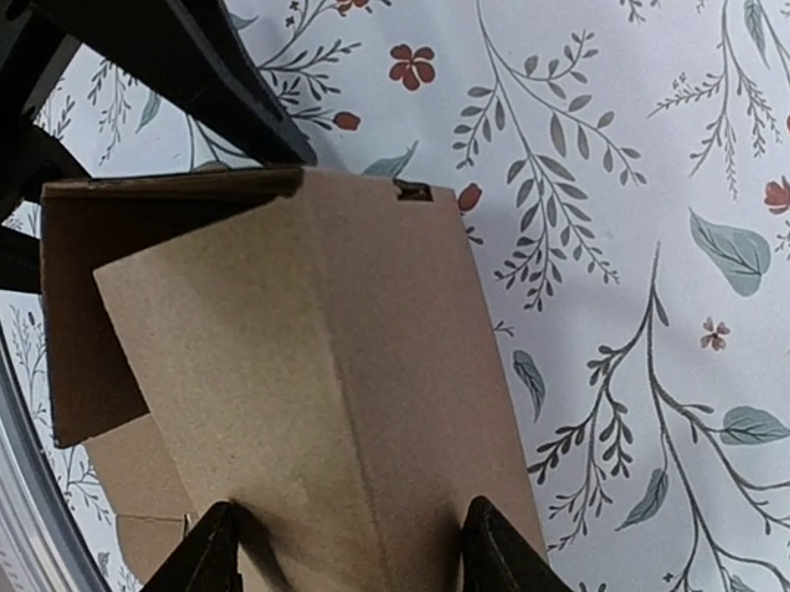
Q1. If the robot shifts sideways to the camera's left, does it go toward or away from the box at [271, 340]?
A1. Toward

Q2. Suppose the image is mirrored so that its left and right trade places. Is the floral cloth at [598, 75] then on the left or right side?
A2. Left

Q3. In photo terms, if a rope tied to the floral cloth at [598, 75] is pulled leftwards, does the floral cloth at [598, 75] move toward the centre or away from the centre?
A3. Toward the centre

